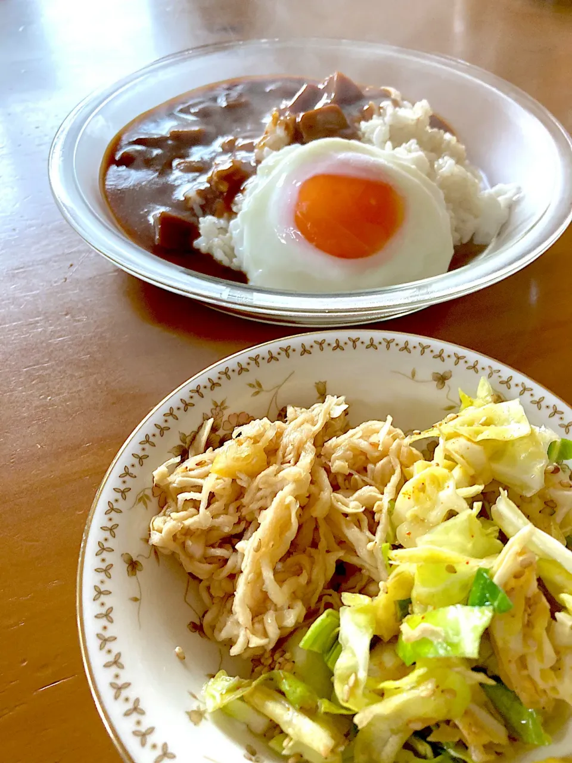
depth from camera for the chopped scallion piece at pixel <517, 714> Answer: 22.8 cm.
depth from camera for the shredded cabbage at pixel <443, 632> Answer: 22.2 cm.
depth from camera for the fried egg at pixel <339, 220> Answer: 37.8 cm.
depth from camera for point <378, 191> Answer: 38.2 cm.
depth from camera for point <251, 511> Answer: 26.3 cm.
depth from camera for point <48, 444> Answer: 31.0 cm.
